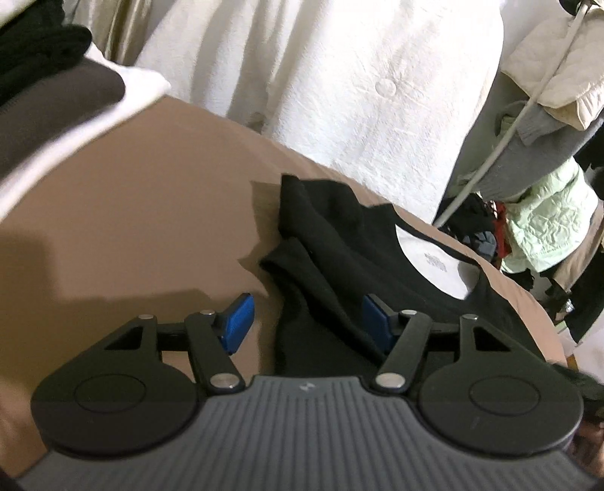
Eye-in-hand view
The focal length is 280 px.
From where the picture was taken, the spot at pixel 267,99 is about 54.1 centimeters away.
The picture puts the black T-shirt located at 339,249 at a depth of 24.7 centimeters.
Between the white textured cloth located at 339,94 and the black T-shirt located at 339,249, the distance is 42.0 centimeters.
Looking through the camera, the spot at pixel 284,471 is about 3.7 centimeters away.
